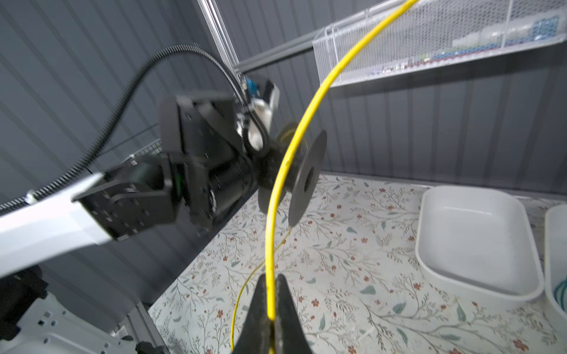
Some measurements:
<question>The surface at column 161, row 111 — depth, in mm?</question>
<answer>178 mm</answer>
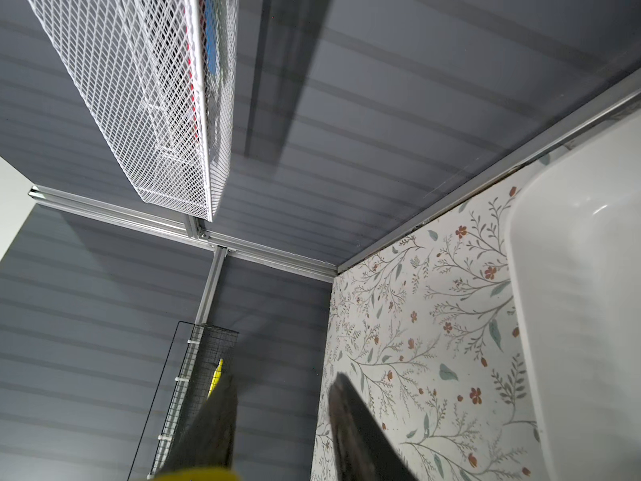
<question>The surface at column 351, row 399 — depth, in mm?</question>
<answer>79 mm</answer>
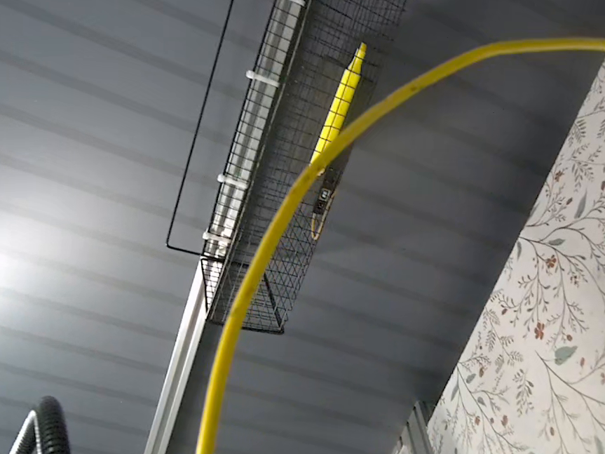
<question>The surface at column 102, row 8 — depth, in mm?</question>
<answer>576 mm</answer>
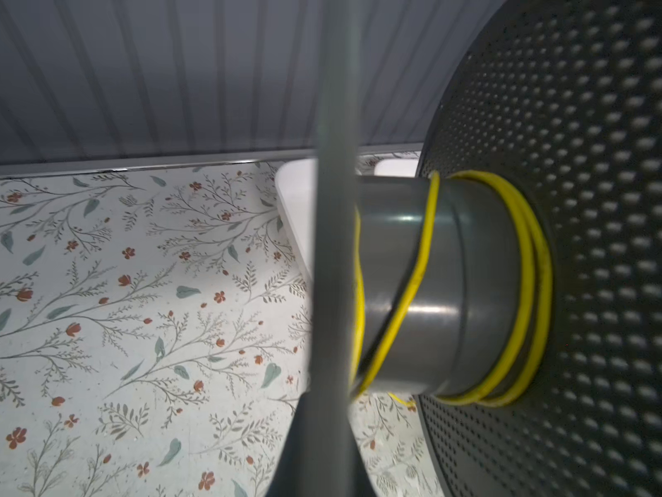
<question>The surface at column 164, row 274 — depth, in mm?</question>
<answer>388 mm</answer>
